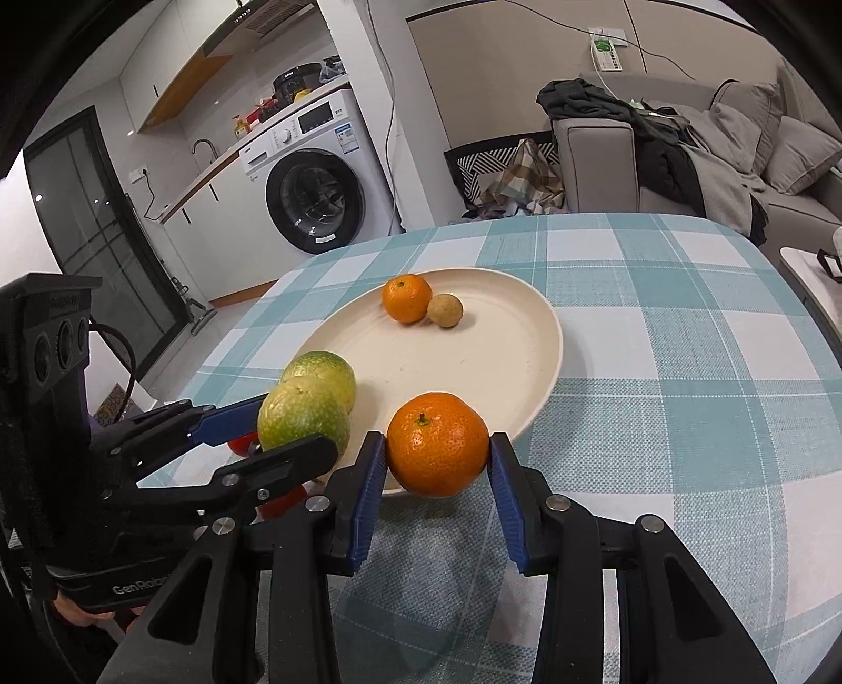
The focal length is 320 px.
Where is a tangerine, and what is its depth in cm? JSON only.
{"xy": [406, 299], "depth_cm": 24.5}
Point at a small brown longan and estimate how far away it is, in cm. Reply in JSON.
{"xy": [445, 310], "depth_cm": 23.4}
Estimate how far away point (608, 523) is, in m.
0.071
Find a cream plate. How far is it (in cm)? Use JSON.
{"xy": [472, 363], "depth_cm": 21.2}
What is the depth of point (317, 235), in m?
1.204
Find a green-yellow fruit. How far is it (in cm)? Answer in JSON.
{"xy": [329, 370], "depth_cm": 18.9}
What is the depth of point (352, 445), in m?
0.191
